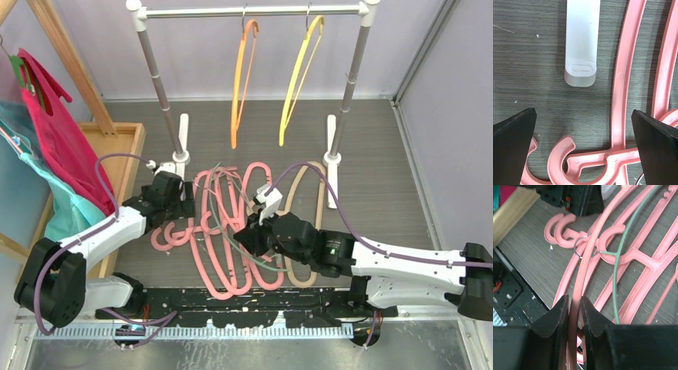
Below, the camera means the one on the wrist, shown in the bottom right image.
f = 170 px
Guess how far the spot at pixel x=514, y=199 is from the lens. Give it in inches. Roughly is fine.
Looks like 16 inches.
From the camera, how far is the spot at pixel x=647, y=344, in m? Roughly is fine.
The camera is 0.03 metres from the spot at pixel x=647, y=344.
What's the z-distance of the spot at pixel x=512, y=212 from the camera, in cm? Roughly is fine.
It's 43 centimetres away.
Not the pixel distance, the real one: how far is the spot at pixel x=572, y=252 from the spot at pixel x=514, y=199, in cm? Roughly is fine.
approx 21 centimetres
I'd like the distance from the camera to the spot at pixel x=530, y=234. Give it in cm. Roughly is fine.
Roughly 43 centimetres.
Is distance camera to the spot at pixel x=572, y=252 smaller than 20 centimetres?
nope
